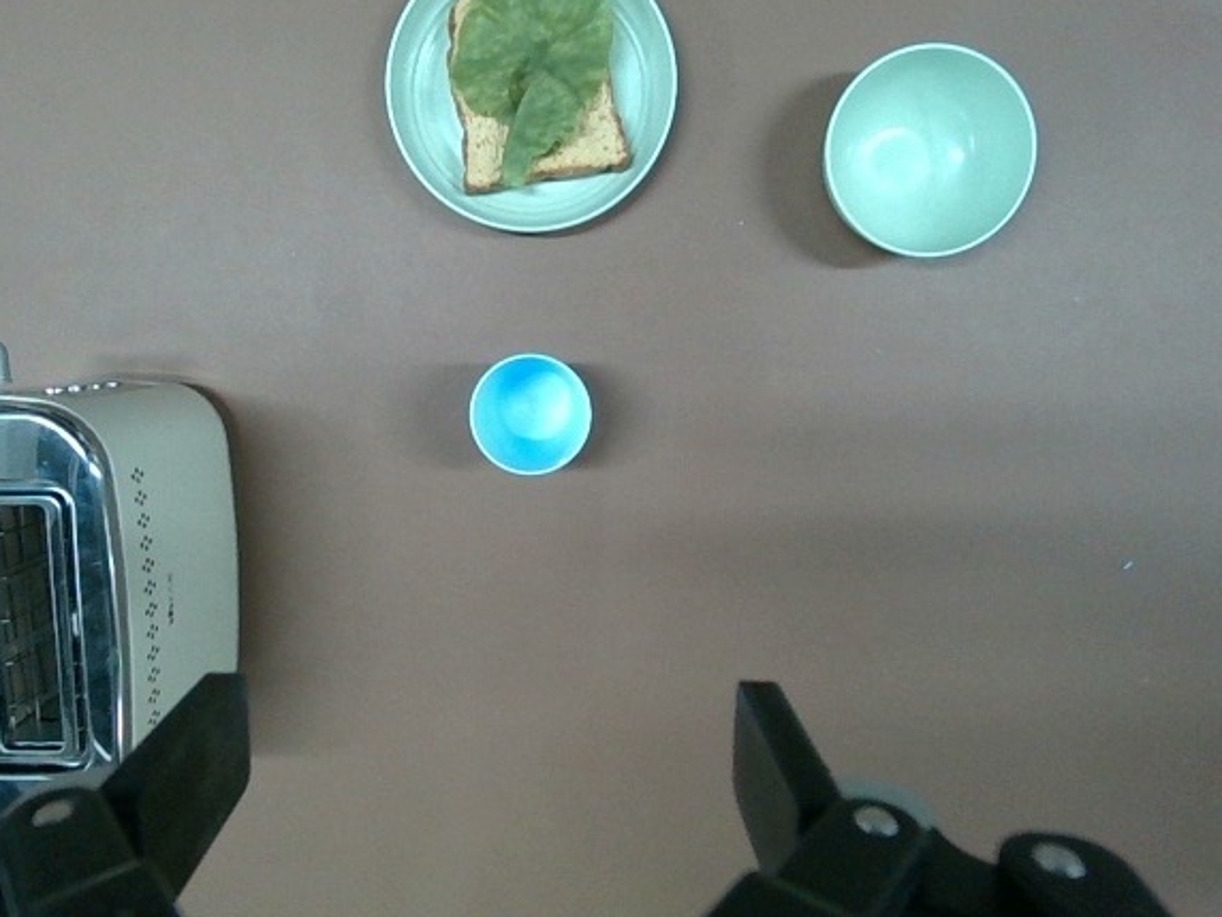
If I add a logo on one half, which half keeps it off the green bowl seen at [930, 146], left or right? left
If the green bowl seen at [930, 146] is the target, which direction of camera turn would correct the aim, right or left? right
